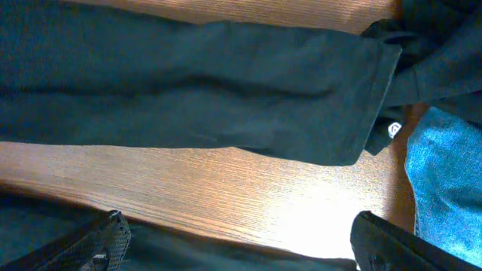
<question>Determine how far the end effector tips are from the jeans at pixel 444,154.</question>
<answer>246 mm.</answer>
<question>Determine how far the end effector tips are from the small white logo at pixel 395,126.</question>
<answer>239 mm.</answer>
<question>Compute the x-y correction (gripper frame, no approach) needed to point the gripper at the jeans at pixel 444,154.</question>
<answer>Right 200 mm, down 44 mm.</answer>
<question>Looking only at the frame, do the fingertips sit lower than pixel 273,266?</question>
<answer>No.</answer>
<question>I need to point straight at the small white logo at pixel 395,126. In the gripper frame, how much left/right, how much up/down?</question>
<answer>Right 167 mm, down 29 mm.</answer>
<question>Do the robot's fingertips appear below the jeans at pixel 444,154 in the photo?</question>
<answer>Yes.</answer>
